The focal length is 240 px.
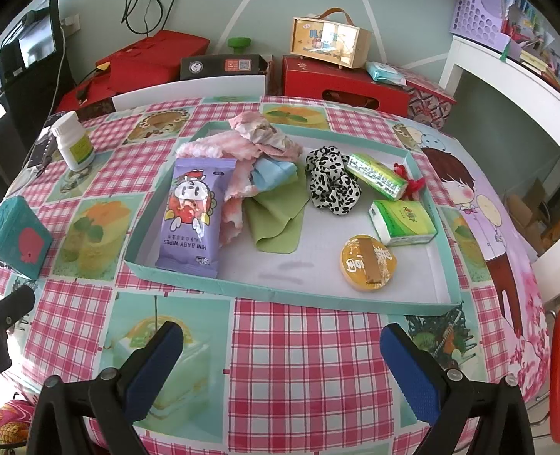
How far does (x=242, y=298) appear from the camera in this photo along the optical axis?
0.181 metres

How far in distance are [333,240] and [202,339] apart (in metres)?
0.144

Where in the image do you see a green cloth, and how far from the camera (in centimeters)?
(279,225), 21.8 centimeters

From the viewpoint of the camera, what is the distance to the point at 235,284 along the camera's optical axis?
16.1 cm

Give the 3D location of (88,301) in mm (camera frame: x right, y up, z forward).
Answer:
(-188, -65, 166)

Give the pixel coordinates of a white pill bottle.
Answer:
(72,141)

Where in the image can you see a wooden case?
(329, 41)

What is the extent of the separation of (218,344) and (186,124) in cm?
35.2

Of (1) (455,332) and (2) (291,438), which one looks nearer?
(2) (291,438)

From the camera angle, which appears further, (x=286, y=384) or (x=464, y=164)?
(x=464, y=164)

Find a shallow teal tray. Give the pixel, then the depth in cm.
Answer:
(290,296), 16.4 cm

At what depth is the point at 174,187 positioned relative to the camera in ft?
0.609

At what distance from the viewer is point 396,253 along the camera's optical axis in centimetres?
21.4

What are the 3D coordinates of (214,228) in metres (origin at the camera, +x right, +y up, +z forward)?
(-0.051, 0.000, 0.179)

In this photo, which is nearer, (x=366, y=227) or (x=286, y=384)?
(x=286, y=384)

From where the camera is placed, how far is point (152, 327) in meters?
0.159

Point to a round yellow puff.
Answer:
(369,262)

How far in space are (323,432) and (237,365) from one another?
0.262ft

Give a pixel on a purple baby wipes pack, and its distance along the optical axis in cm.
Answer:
[193,218], 18.1 cm

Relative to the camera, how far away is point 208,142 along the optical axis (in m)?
0.215

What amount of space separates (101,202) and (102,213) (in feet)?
0.079

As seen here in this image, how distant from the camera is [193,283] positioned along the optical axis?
0.168 metres

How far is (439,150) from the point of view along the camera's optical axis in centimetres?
36.5
